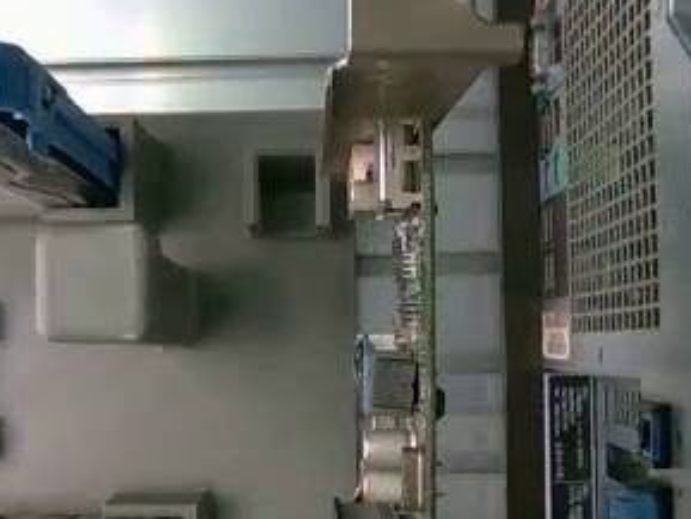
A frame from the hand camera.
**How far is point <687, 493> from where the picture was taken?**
About 21.5 cm

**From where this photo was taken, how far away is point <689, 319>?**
About 21.4 cm

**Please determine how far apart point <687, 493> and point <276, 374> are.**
About 18.7 cm

